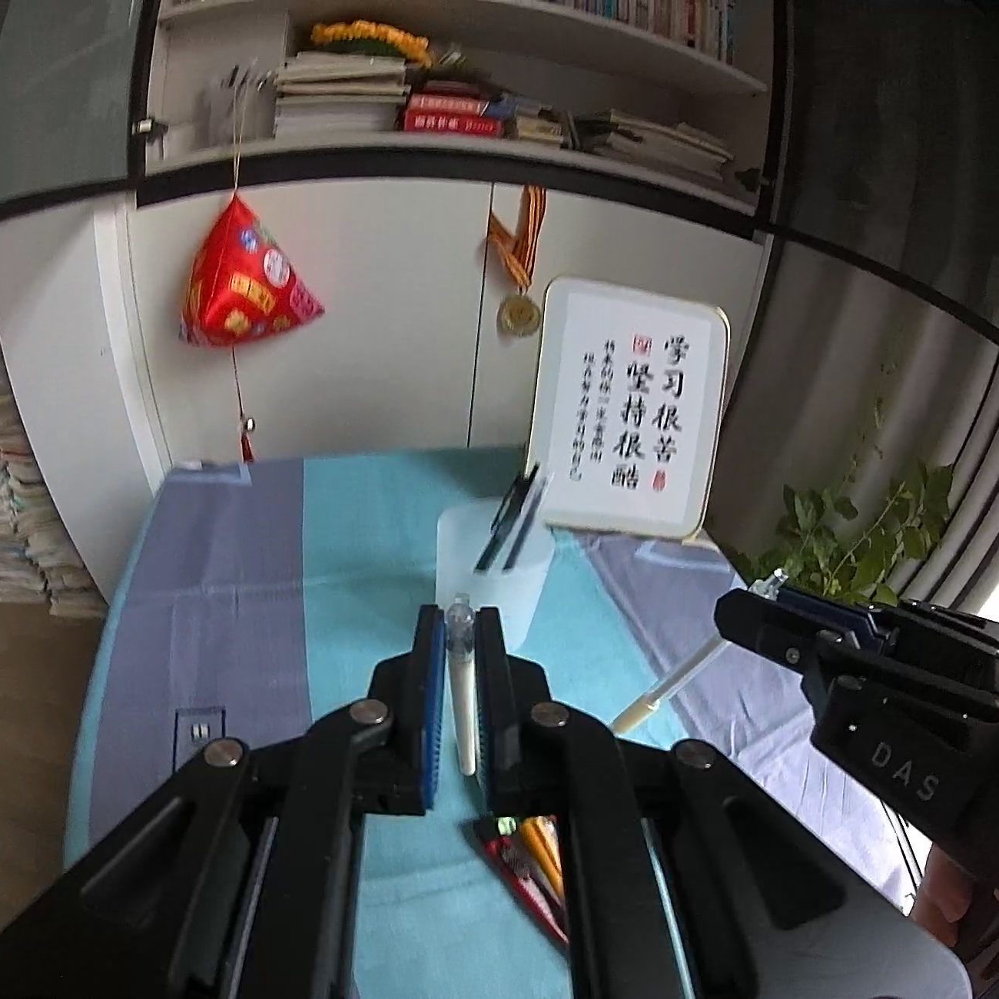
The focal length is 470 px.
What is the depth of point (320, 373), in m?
0.651
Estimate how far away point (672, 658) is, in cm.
33.3
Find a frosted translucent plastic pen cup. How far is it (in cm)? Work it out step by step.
Location: (464, 529)
Endpoints: (436, 553), (542, 587)
Size in the image = √((542 − 436)² + (587 − 553)²) = 111 px
Actual size ≈ 7.0 cm
Depth = focal length × actual size ÷ size in the image = 470 × 7.0 ÷ 111 = 29.6 cm
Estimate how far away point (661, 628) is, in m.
0.357
